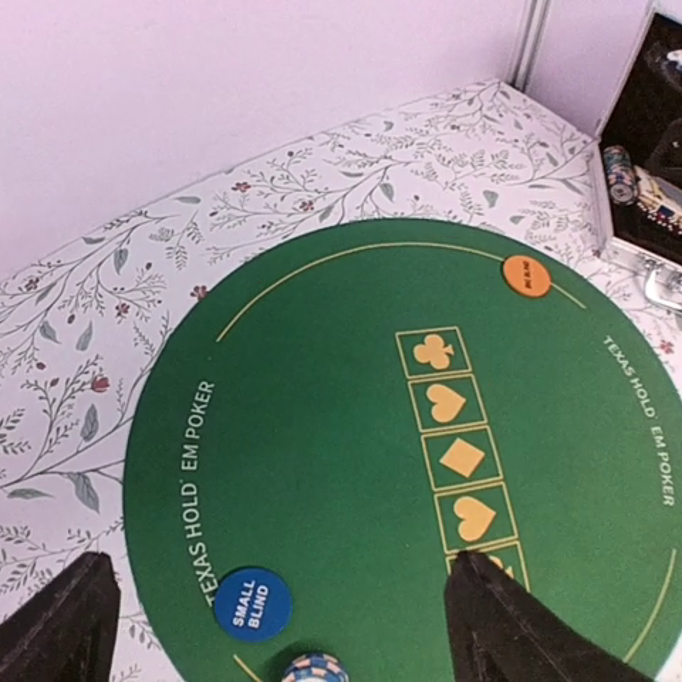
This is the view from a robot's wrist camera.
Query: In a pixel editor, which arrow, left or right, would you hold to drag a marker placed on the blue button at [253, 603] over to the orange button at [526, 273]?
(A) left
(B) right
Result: B
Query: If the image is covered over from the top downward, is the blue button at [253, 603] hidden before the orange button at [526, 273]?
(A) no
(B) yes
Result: A
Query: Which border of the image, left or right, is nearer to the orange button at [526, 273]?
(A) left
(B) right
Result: B
